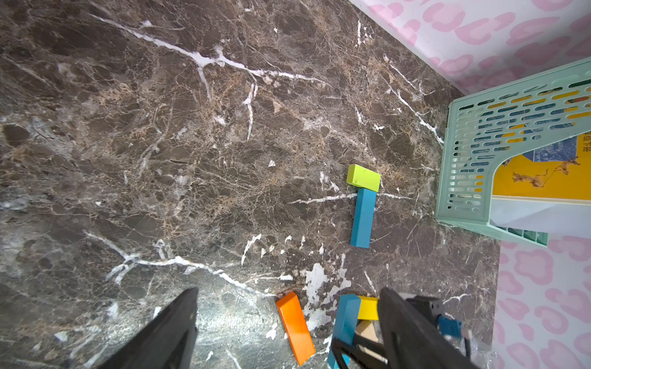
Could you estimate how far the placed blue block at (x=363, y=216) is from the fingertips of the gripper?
27.2cm

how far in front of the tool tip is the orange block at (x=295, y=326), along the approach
11.1cm

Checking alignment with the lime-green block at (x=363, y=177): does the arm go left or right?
right

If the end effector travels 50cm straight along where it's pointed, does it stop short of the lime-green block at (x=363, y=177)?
no

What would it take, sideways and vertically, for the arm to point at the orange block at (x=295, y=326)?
right: 0.9cm and down: 20.5cm

